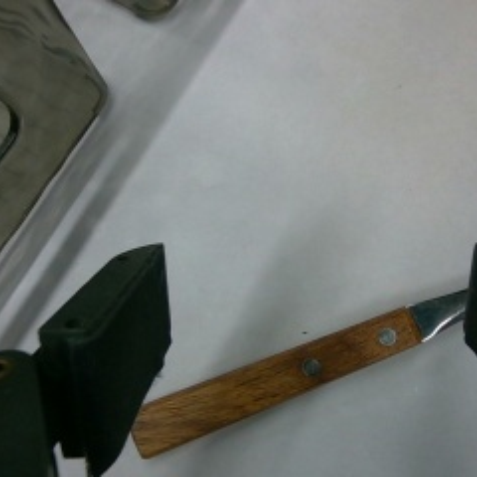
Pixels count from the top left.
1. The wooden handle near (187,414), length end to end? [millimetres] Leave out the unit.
97
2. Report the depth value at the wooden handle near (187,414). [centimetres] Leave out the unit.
13.7
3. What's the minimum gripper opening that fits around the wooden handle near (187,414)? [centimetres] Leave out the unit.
1.4
